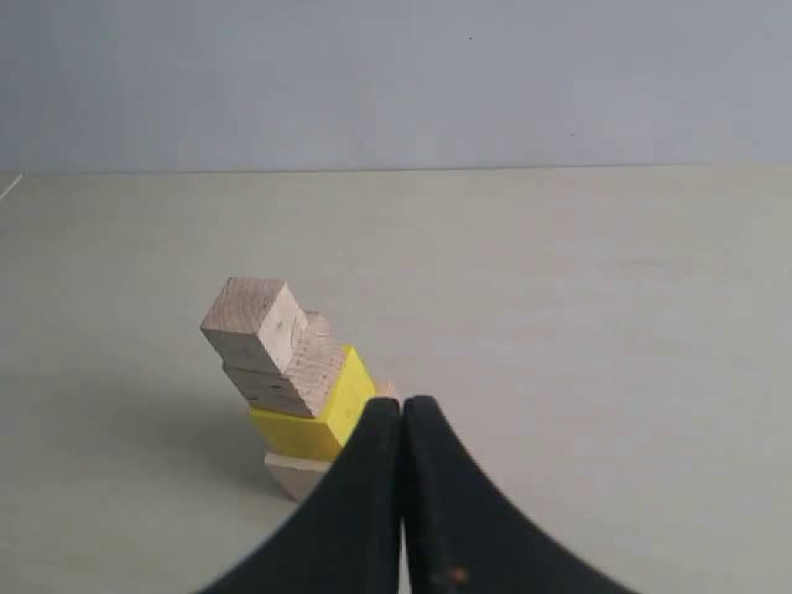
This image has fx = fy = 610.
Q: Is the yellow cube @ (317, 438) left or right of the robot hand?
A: Left.
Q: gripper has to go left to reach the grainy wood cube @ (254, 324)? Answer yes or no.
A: Yes.
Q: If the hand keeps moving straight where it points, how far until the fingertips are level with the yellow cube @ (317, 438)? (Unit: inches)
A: Roughly 9in.
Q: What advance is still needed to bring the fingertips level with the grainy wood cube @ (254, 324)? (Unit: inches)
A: Roughly 8in.
